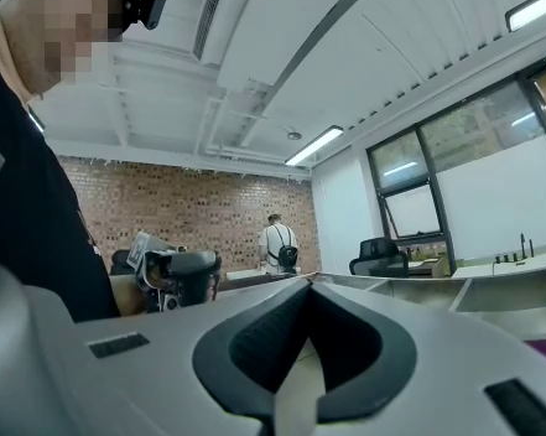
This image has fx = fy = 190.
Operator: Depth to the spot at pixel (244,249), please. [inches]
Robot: Approximately 118.7 in.
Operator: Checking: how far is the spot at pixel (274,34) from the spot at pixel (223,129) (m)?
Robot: Approximately 1.707 m.
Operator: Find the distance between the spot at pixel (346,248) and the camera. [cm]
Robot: Approximately 283.7 cm.
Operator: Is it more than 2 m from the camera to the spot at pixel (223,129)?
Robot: Yes.
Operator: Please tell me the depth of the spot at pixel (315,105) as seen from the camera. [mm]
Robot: Approximately 1978 mm.
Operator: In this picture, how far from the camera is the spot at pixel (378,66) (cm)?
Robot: Approximately 128.6 cm.
